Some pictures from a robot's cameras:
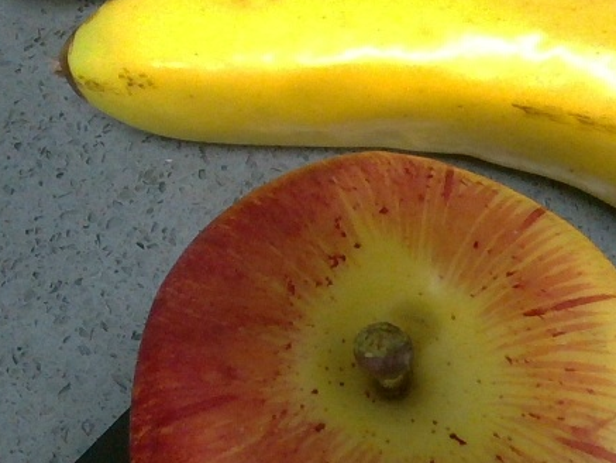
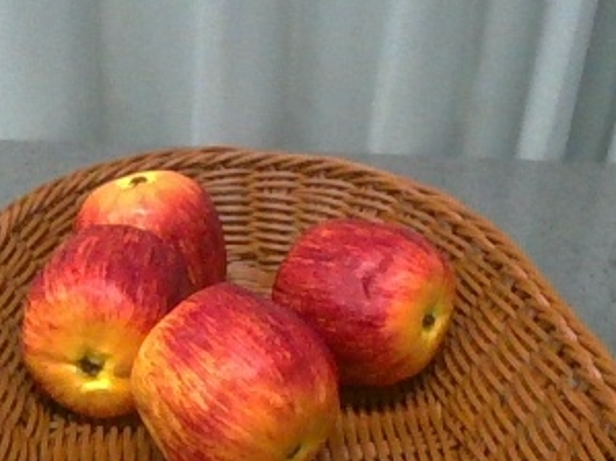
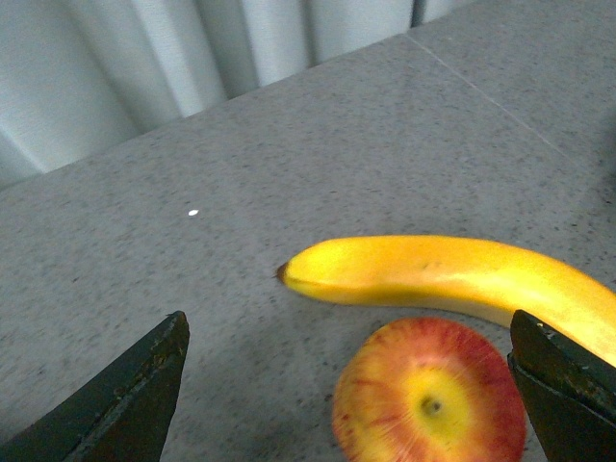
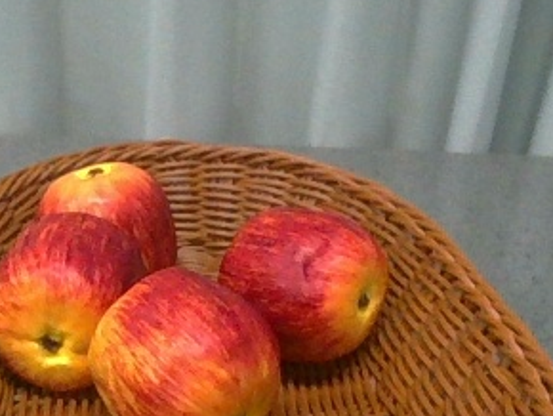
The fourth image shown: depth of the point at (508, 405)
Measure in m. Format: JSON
{"estimate_m": 0.269}

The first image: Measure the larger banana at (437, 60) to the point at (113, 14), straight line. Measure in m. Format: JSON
{"estimate_m": 0.074}

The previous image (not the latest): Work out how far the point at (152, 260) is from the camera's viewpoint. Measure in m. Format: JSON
{"estimate_m": 0.246}

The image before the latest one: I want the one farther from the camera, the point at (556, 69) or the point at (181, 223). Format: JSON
{"estimate": "point at (556, 69)"}

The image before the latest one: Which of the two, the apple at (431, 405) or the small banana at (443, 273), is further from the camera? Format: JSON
{"estimate": "small banana"}

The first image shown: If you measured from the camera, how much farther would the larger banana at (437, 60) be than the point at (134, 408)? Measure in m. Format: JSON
{"estimate_m": 0.046}

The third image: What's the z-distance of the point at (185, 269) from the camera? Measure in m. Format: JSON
{"estimate_m": 0.241}

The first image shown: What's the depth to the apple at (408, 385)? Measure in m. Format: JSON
{"estimate_m": 0.066}

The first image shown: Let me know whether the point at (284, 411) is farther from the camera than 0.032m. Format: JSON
{"estimate": true}

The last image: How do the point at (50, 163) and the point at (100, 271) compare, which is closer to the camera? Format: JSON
{"estimate": "point at (100, 271)"}

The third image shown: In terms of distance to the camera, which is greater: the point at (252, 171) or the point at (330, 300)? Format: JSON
{"estimate": "point at (252, 171)"}

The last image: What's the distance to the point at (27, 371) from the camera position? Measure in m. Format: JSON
{"estimate_m": 0.298}

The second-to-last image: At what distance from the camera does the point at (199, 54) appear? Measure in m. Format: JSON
{"estimate_m": 0.300}

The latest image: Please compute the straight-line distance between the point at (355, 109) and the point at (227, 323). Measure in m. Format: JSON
{"estimate_m": 0.433}

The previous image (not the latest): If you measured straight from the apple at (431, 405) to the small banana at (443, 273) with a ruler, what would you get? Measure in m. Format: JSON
{"estimate_m": 0.076}

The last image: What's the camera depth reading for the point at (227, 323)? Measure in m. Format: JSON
{"estimate_m": 0.265}

